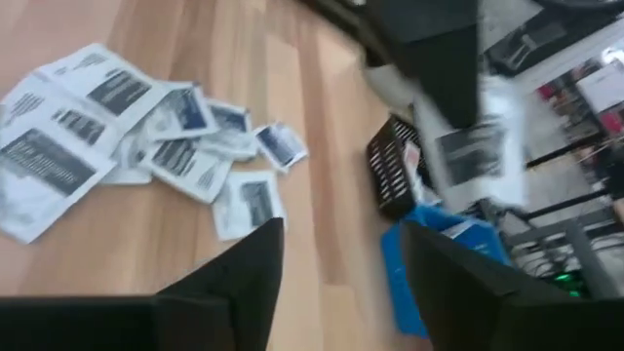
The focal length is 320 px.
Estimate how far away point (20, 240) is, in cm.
14.7
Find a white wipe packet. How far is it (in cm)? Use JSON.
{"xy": [280, 142], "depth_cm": 28.5}
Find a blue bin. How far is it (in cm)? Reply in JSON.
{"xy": [480, 239], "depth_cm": 36.4}
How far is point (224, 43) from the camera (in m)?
0.30
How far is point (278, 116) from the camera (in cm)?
30.3
